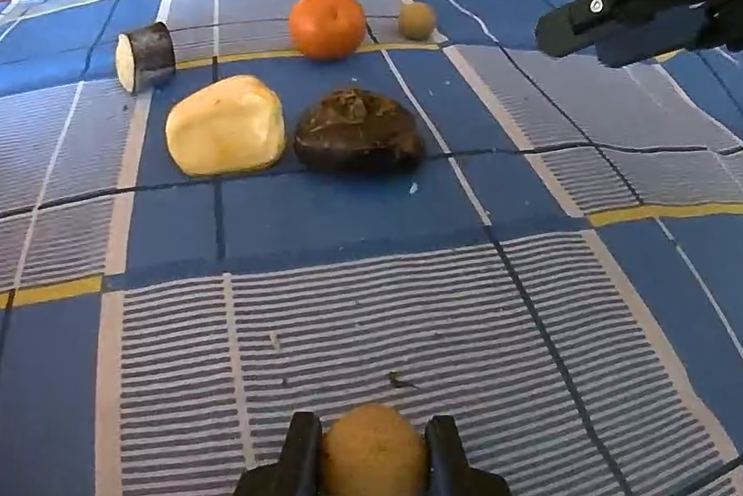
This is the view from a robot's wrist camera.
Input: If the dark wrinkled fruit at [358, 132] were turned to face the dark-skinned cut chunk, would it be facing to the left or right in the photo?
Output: Left.
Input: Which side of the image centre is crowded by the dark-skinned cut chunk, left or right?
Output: Left.
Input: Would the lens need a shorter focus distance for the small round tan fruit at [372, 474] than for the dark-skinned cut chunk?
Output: Yes.
